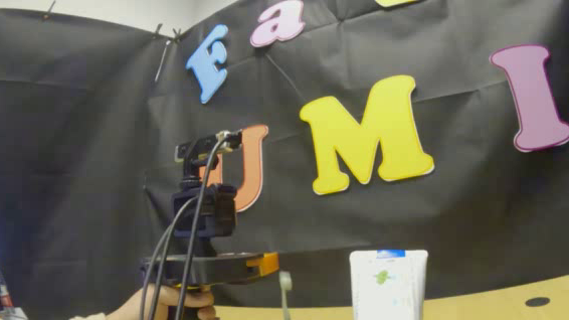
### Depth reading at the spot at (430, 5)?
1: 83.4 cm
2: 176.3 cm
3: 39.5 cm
1

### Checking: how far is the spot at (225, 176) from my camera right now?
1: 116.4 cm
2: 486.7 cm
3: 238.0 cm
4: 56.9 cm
1

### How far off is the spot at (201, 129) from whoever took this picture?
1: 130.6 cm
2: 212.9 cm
1

